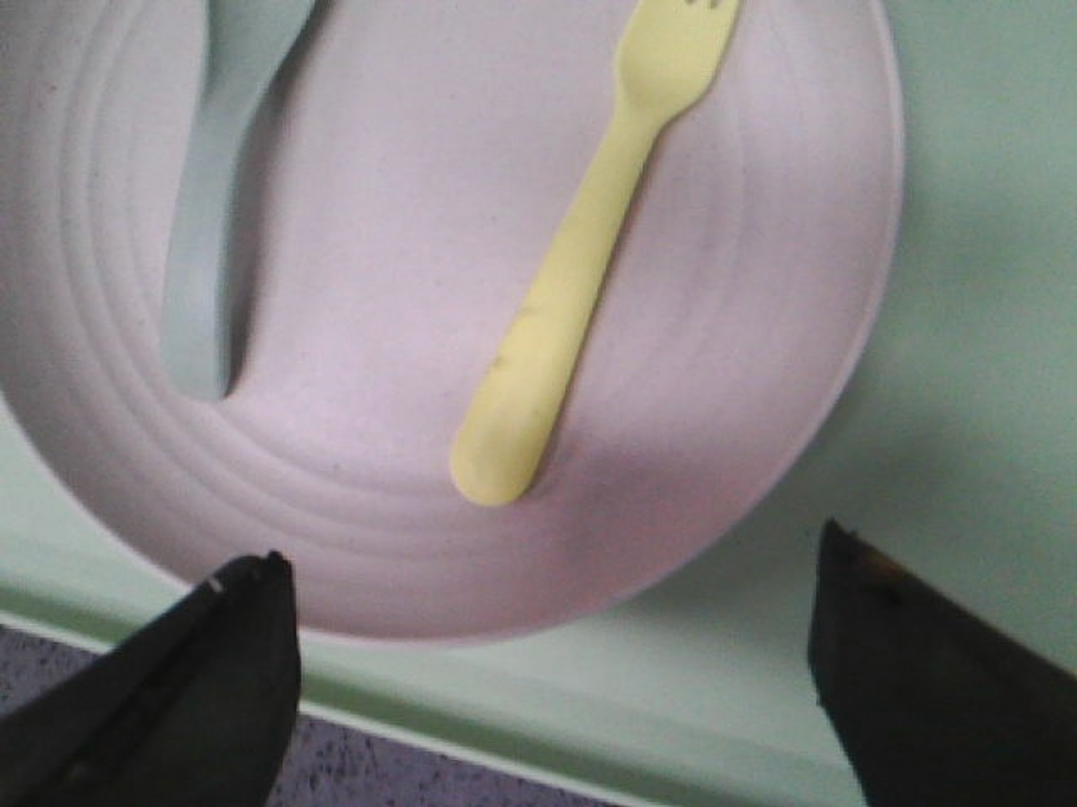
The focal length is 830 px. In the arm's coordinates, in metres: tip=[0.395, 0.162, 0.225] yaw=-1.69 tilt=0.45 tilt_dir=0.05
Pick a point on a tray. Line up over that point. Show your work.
Tray: pixel (675, 696)
Going straight down, the gripper lands at: (579, 545)
Error right in the image ≈ 0.022 m
Error up in the image ≈ -0.041 m
Image right, in the arm's axes = (cos(yaw), sin(yaw)) = (cos(-1.69), sin(-1.69)) = (-0.119, -0.993)
Image up, in the arm's axes = (-sin(yaw), cos(yaw)) = (0.993, -0.119)
Move = error right · image right + error up · image up = 0.022 · (-0.119, -0.993) + (-0.041) · (0.993, -0.119) = (-0.043, -0.017) m
New position = tip + move = (0.395, 0.162) + (-0.043, -0.017) = (0.352, 0.145) m
Length of the move = √((-0.043)² + (-0.017)²) = 0.046 m
Lined up before moving (within 0.02 m)? 0.046 ≥ 0.02, so no
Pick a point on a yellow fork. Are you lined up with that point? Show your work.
Yellow fork: pixel (670, 49)
Going straight down, the gripper lands at: (579, 545)
Error right in the image ≈ 0.026 m
Error up in the image ≈ 0.125 m
Image right, in the arm's axes = (cos(yaw), sin(yaw)) = (cos(-1.69), sin(-1.69)) = (-0.119, -0.993)
Image up, in the arm's axes = (-sin(yaw), cos(yaw)) = (0.993, -0.119)
Move = error right · image right + error up · image up = 0.026 · (-0.119, -0.993) + 0.125 · (0.993, -0.119) = (0.121, -0.041) m
New position = tip + move = (0.395, 0.162) + (0.121, -0.041) = (0.516, 0.121) m
Length of the move = √(0.121² + (-0.041)²) = 0.128 m
Lined up (within 0.02 m)? 0.128 ≥ 0.02, so no
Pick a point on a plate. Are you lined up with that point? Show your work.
Plate: pixel (428, 135)
Going straight down, the gripper lands at: (579, 545)
Error right in the image ≈ -0.038 m
Error up in the image ≈ 0.106 m
Image right, in the arm's axes = (cos(yaw), sin(yaw)) = (cos(-1.69), sin(-1.69)) = (-0.119, -0.993)
Image up, in the arm's axes = (-sin(yaw), cos(yaw)) = (0.993, -0.119)
Move = error right · image right + error up · image up = -0.038 · (-0.119, -0.993) + 0.106 · (0.993, -0.119) = (0.110, 0.025) m
New position = tip + move = (0.395, 0.162) + (0.110, 0.025) = (0.505, 0.187) m
Length of the move = √(0.110² + 0.025²) = 0.113 m
Lined up (within 0.02 m)? 0.113 ≥ 0.02, so no
